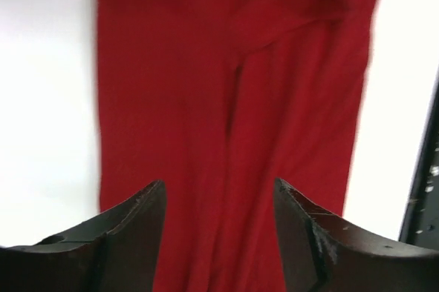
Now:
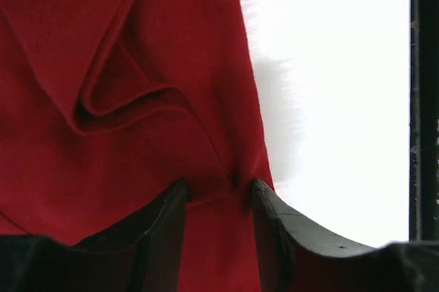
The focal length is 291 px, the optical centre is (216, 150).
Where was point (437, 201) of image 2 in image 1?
out of view
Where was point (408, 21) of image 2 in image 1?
out of view
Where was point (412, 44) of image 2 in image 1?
out of view
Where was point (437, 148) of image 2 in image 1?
out of view
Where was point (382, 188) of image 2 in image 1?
[427, 59]
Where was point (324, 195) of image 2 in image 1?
[394, 51]
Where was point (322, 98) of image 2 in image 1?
out of view
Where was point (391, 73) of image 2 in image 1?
out of view
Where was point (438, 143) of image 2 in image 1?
out of view
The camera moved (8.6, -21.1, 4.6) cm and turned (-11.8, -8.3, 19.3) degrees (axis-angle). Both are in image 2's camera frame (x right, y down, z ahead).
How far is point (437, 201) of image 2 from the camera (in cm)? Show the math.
Same point in image 1: out of view, so can't triangulate
Estimated depth ≈ 15.5 cm
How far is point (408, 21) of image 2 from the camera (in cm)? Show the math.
Same point in image 1: out of view, so can't triangulate
Estimated depth ≈ 12.2 cm
